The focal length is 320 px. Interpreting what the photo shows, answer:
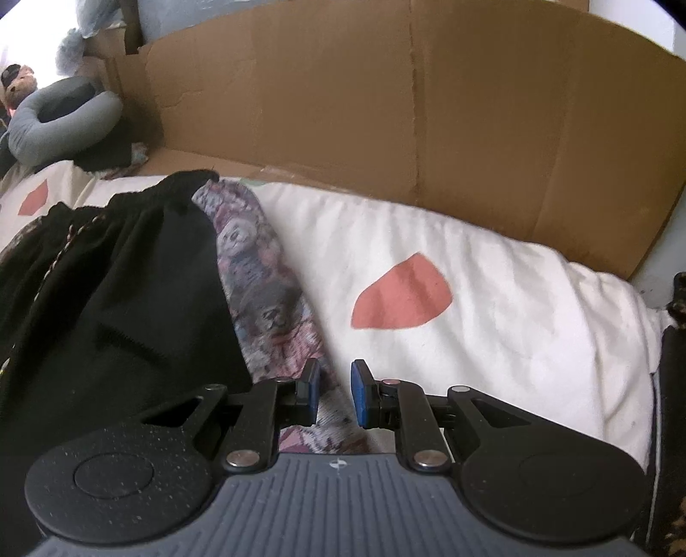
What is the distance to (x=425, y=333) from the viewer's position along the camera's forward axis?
7.47 inches

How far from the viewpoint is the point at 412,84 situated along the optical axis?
0.210 meters

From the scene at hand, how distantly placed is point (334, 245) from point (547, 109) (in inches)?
7.73

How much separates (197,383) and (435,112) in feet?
0.843

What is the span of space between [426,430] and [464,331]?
134mm

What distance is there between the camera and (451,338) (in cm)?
18.5

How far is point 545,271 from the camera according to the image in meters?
0.201

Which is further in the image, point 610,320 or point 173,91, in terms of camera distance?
point 173,91

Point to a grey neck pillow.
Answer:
(59, 119)

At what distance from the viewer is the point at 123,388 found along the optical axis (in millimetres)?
159

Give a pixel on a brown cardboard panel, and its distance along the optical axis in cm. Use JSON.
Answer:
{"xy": [428, 128], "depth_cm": 23.3}

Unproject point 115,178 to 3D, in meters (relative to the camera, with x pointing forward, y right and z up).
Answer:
(0.420, -0.381, 0.191)

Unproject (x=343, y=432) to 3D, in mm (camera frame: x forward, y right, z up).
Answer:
(137, 2, -66)

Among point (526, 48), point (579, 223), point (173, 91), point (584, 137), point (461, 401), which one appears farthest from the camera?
point (173, 91)

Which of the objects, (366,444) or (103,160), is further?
(103,160)

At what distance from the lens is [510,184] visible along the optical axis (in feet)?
0.736

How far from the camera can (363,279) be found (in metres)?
0.223

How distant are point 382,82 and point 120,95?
1.945 feet

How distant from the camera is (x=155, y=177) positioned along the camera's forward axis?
369 mm
